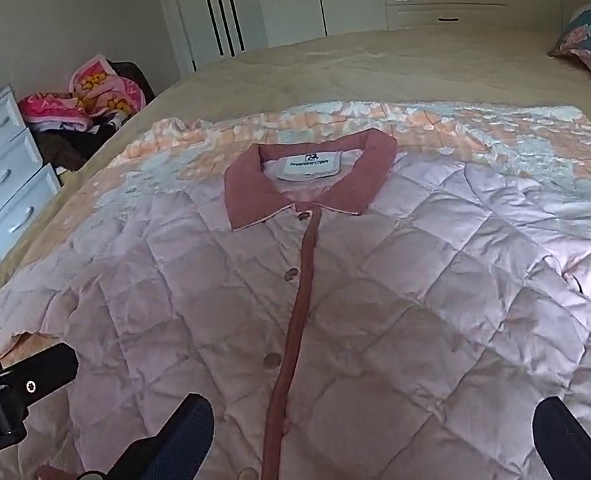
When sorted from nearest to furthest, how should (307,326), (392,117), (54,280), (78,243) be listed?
1. (307,326)
2. (54,280)
3. (78,243)
4. (392,117)

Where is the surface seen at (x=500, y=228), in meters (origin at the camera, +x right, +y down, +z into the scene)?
(0.191, -0.015, 0.338)

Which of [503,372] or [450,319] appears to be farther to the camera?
[450,319]

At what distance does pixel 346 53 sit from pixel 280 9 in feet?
4.762

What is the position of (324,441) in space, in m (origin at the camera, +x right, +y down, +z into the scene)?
(0.015, 0.128, 0.230)

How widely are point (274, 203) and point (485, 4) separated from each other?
2435mm

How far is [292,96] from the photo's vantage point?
901 millimetres

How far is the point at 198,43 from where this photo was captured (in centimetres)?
305.8

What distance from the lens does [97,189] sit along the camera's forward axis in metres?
0.733

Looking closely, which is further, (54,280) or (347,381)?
(54,280)

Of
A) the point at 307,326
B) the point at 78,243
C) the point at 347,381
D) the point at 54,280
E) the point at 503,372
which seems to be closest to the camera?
the point at 503,372

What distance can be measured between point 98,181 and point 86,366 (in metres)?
0.542

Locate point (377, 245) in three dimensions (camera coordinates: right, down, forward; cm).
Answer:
(7.9, 0.5, 37.8)

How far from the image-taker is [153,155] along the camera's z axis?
77.4 centimetres

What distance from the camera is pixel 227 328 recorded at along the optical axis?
338mm

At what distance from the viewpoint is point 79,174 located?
2.824ft

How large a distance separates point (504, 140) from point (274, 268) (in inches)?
16.10

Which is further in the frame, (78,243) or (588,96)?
(588,96)

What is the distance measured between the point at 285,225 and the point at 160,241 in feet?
0.526

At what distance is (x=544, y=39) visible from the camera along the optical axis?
1202 mm

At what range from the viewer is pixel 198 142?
2.509 feet

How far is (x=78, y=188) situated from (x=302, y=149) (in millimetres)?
537

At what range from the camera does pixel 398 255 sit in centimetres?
35.8
